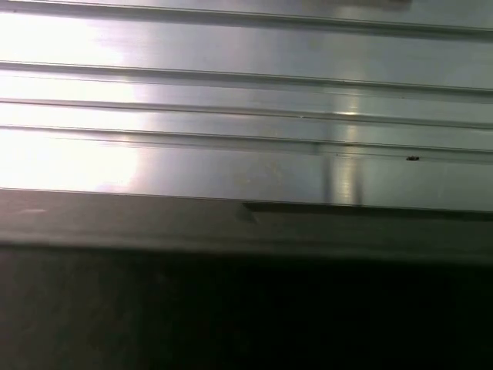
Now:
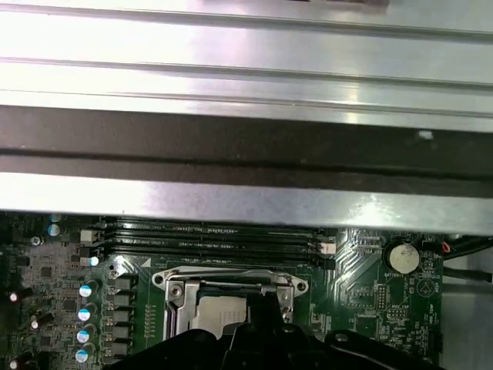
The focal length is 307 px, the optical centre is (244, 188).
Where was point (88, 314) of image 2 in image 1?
out of view
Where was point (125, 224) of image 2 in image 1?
hidden
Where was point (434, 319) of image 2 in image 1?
out of view
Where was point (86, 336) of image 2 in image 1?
out of view
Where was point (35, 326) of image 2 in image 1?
out of view
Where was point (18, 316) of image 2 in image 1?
out of view
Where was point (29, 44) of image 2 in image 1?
out of view
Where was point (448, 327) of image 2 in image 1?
out of view
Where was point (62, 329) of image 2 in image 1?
out of view
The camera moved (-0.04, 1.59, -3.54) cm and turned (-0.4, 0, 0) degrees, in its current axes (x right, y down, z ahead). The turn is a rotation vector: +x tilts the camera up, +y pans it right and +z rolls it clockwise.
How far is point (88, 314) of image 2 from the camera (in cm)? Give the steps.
Same point in image 1: out of view, so can't triangulate
Depth ≈ 19.1 cm
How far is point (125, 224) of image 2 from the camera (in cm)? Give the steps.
Same point in image 1: hidden, so can't triangulate
Depth ≈ 19.9 cm
